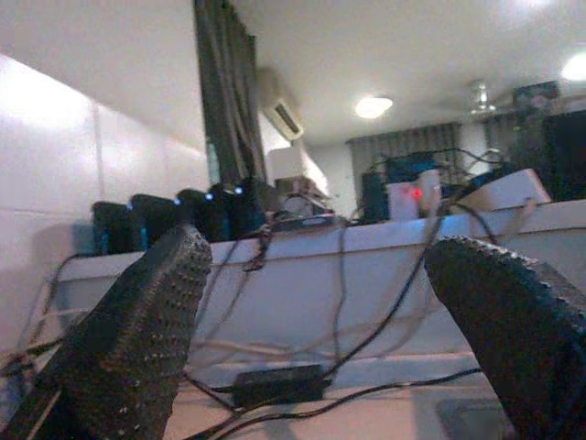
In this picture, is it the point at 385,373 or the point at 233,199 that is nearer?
the point at 385,373

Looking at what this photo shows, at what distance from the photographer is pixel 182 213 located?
2.212 ft

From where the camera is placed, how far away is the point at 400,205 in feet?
1.933

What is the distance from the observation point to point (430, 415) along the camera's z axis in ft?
1.437

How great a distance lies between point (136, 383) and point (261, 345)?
1.769ft

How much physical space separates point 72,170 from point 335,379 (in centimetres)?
63.3

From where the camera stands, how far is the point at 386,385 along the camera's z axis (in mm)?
512

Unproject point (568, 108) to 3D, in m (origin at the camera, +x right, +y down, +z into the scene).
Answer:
(0.447, -0.180, 0.601)

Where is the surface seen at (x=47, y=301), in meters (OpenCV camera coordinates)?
(-0.422, 0.141, 0.628)

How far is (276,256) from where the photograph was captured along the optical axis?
1.872ft

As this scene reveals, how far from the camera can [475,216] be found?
0.502 meters

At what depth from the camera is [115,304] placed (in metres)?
0.066

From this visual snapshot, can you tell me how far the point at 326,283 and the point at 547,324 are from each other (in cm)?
50.1

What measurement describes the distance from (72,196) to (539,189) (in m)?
0.795

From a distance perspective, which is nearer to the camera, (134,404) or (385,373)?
(134,404)

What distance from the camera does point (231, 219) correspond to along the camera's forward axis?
2.160ft

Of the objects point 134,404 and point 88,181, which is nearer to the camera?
point 134,404

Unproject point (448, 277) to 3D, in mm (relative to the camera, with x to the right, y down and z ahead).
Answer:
(39, 15, 95)

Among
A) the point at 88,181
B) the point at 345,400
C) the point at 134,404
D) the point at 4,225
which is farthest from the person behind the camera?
the point at 88,181

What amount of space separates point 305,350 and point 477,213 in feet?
1.040

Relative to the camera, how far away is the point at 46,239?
0.653 metres

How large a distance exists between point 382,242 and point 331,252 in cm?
7.5

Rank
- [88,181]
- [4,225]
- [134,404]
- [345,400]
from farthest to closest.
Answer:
[88,181]
[4,225]
[345,400]
[134,404]
